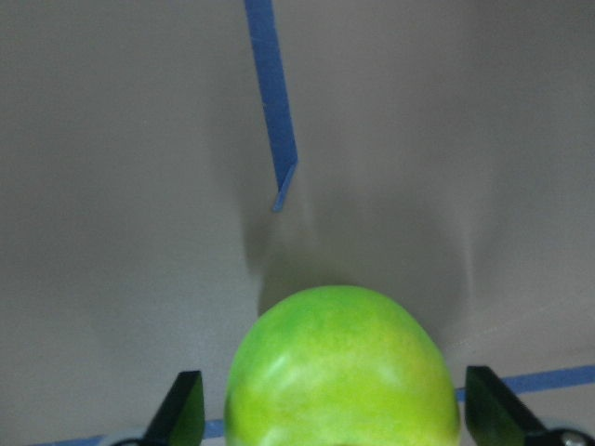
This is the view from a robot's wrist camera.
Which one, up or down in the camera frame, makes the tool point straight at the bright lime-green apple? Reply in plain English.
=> Go up.
